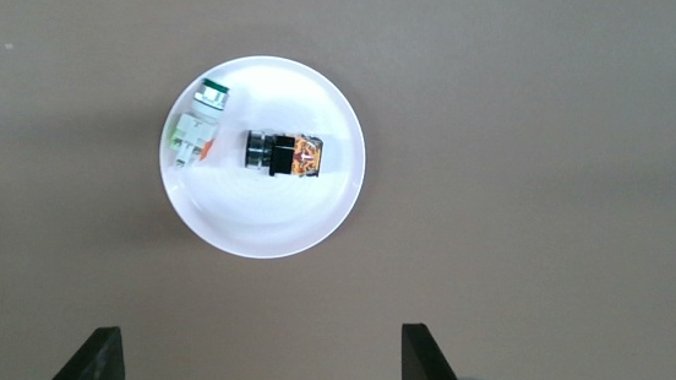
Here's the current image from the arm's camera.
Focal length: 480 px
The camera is 0.438 m above the work surface.
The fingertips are 0.287 m off the work surface.
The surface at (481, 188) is 0.000 m above the work surface.
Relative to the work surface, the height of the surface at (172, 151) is 0.019 m.
